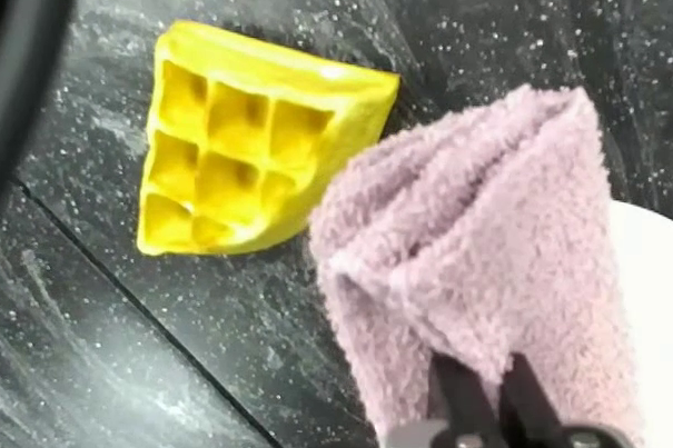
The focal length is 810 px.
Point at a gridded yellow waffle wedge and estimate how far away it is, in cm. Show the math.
Position in the image: (269, 112)
Opposite edges: (257, 249), (279, 47)
Apparent size = √((279 - 257)² + (249 - 47)²) = 203 px
Physical size ≈ 6.5 cm
Distance = focal length × physical size / apparent size = 810 × 6.5 / 203 = 25.9 cm
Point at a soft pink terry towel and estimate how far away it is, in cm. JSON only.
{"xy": [462, 251], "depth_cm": 15.4}
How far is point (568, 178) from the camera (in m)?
0.165
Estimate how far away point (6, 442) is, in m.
0.441
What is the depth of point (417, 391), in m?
0.177
